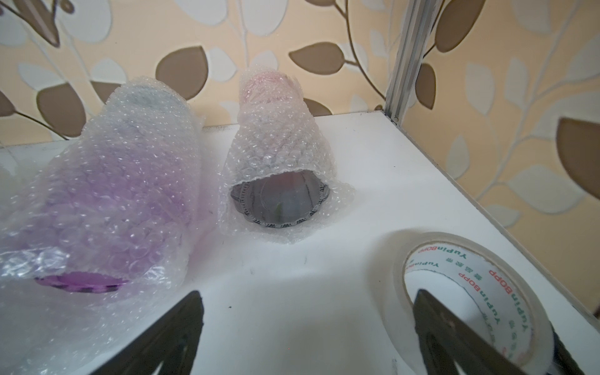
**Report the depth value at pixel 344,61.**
417 mm

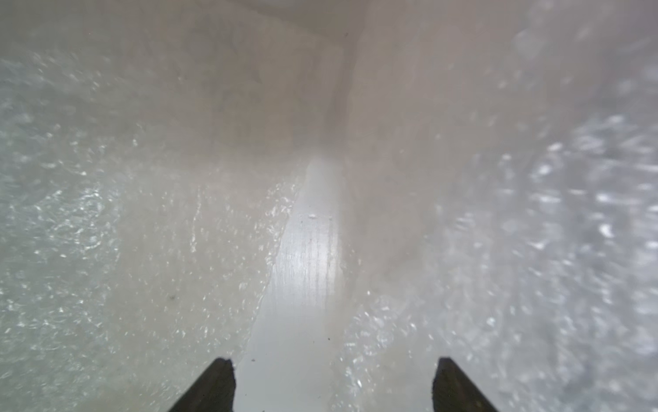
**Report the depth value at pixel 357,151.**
156 mm

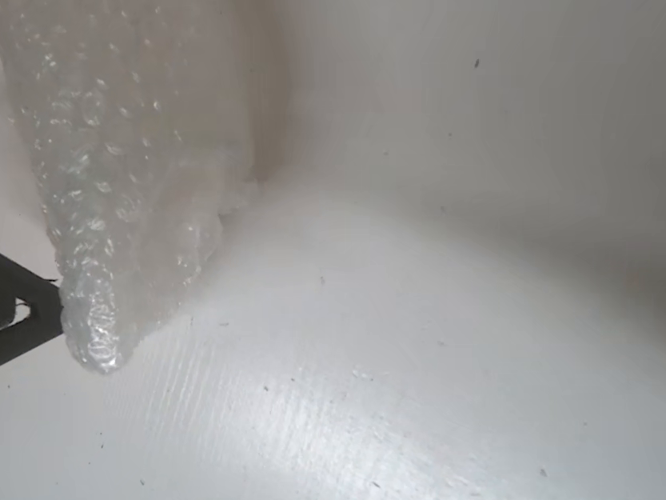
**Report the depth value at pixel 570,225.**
176 mm

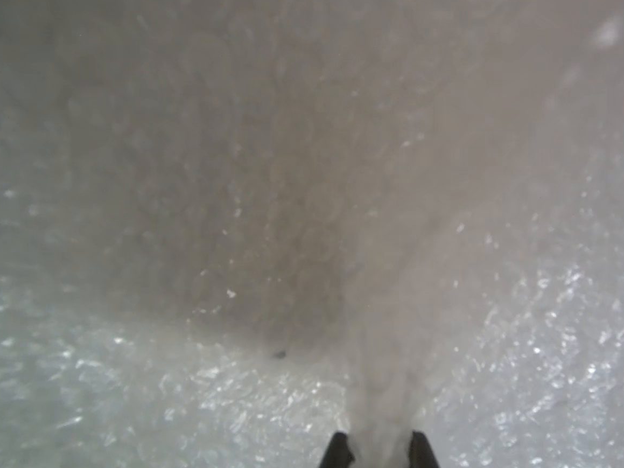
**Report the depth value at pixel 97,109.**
89 mm

